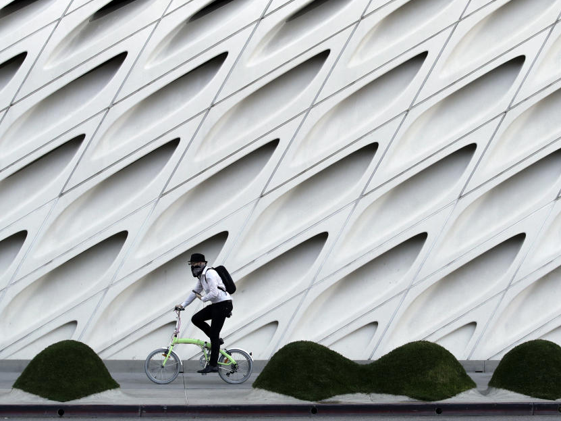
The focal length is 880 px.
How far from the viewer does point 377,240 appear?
16.5 metres

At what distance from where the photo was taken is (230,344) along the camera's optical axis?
16300 millimetres

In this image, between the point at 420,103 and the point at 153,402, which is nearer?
the point at 153,402

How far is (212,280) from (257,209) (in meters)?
2.81

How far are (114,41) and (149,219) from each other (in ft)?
11.0

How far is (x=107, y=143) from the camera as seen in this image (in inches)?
642

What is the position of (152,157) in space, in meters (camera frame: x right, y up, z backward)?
(-2.40, 1.00, -16.53)

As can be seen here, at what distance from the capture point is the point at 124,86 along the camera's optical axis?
1622cm

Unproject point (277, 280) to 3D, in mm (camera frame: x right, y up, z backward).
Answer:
(-64, -1324, -16642)

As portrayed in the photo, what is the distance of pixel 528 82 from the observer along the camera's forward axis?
16542 millimetres

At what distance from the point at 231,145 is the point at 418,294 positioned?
14.7 feet

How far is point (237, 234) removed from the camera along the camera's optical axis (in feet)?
53.4

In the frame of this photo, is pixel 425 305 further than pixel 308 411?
Yes

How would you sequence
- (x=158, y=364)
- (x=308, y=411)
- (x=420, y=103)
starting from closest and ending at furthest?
(x=308, y=411), (x=158, y=364), (x=420, y=103)

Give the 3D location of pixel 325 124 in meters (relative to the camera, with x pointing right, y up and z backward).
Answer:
(0.84, 1.63, -16.62)

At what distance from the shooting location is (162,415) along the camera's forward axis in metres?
11.2

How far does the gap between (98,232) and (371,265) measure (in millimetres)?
5129

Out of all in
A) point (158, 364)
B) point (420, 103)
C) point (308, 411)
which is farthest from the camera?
point (420, 103)

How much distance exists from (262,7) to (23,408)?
8.71 meters

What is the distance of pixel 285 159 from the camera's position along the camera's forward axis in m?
16.3

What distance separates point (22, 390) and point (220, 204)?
589 cm

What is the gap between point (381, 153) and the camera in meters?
16.4

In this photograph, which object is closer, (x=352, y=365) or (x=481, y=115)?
(x=352, y=365)
